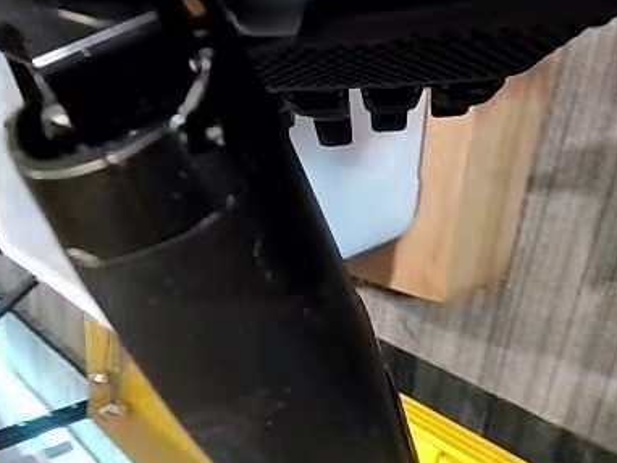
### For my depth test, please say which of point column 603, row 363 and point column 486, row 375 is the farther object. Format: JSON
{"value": "point column 486, row 375"}

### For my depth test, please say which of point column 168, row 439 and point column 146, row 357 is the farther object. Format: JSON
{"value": "point column 168, row 439"}

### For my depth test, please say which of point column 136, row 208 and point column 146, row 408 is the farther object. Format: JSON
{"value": "point column 146, row 408"}

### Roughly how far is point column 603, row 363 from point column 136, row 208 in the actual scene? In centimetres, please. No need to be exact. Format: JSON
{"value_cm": 66}

